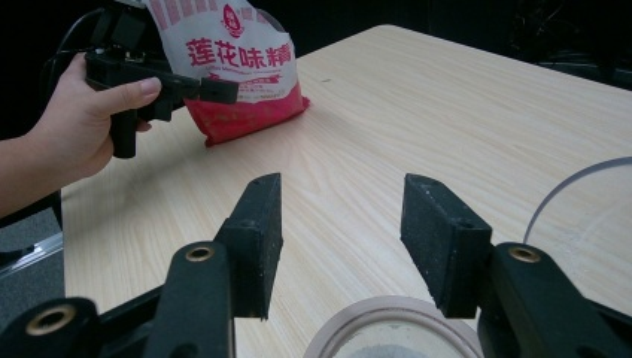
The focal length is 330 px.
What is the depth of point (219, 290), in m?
0.057
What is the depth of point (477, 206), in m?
0.283
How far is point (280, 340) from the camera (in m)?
0.225
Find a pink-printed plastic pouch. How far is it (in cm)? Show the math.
Location: (227, 42)
Edge pixels: (181, 74), (284, 31)
Apparent size = sqrt((284 - 181)^2 + (74 - 31)^2) = 112 px
Real size: about 11.6 cm
Distance = focal length * real size / apparent size = 330 * 11.6 / 112 = 34.2 cm
